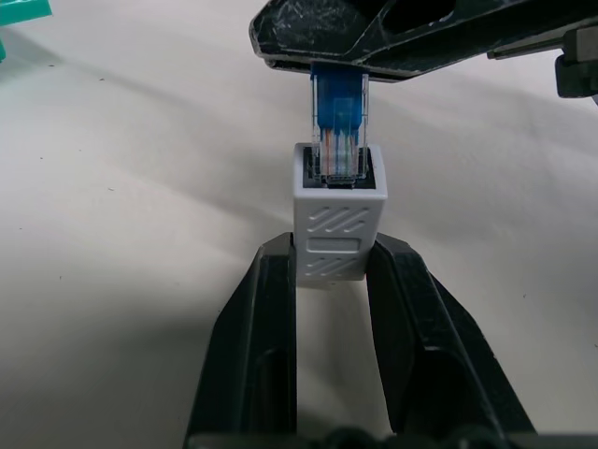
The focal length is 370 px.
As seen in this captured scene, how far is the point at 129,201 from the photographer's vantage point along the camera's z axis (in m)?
0.119

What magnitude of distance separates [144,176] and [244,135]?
0.148 feet

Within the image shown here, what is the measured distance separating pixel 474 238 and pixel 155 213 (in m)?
0.108

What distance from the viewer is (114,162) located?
13.0 cm

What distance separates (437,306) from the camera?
0.067 metres

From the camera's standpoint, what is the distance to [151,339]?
0.300 ft

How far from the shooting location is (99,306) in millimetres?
96

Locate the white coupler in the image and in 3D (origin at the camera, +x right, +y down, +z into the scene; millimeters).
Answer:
(337,224), at (9, 0, 84)

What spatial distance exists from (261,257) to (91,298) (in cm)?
5.0

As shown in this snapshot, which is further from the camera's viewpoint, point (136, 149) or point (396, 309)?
point (136, 149)

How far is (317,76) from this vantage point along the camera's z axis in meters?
0.072

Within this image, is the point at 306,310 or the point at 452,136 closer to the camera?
the point at 306,310

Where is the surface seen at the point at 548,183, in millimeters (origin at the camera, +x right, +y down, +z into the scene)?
(113, -19, 163)

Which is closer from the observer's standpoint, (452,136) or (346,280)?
(346,280)

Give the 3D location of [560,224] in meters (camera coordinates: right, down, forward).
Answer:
(0.103, -0.001, 0.142)

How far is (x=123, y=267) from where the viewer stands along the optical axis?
0.104m

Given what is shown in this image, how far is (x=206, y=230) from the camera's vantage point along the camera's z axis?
11.6 centimetres

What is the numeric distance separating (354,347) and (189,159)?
0.089 meters
